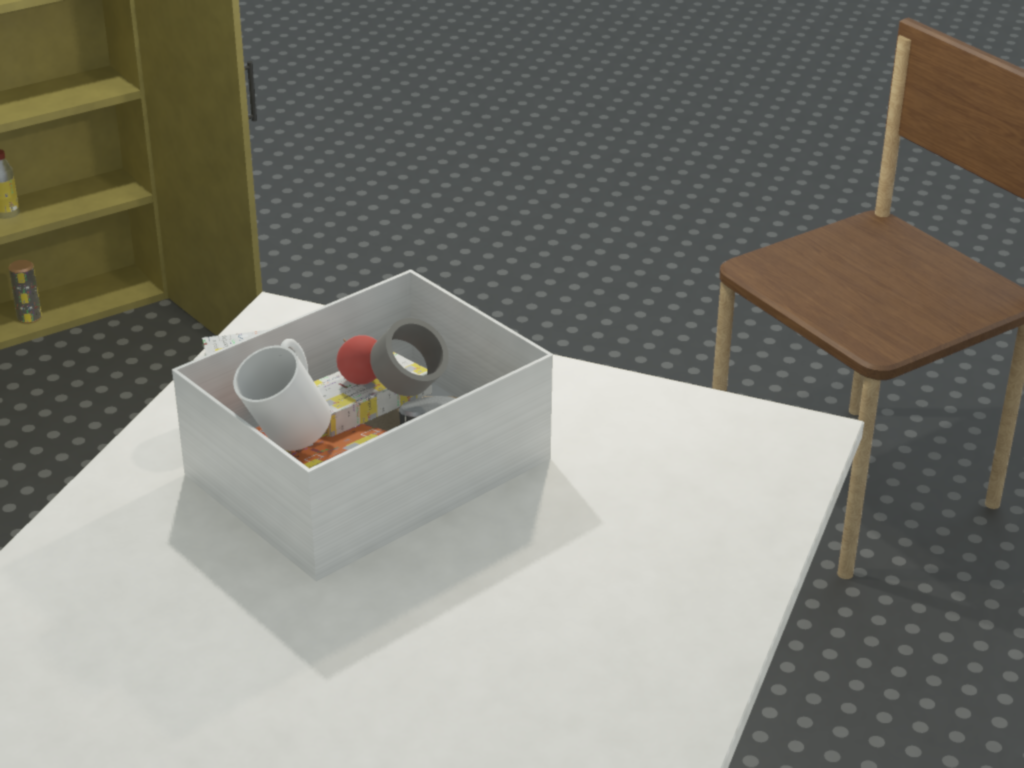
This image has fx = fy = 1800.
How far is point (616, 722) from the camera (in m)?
2.049
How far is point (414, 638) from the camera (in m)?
2.166
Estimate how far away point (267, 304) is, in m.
2.818
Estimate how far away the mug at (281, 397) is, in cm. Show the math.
Physical size ≈ 13.8 cm
Endpoints: (258, 350), (306, 446)
Apparent size = sqrt((306 - 258)^2 + (446 - 350)^2) = 107 px
Distance from the camera = focal length * physical size / apparent size = 1800 * 13.8 / 107 = 232.1 cm
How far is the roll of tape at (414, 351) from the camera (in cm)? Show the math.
Physical size ≈ 10.6 cm
Endpoints: (382, 384), (436, 330)
Apparent size = sqrt((436 - 382)^2 + (384 - 330)^2) = 76 px
Distance from the camera = focal length * physical size / apparent size = 1800 * 10.6 / 76 = 251.1 cm
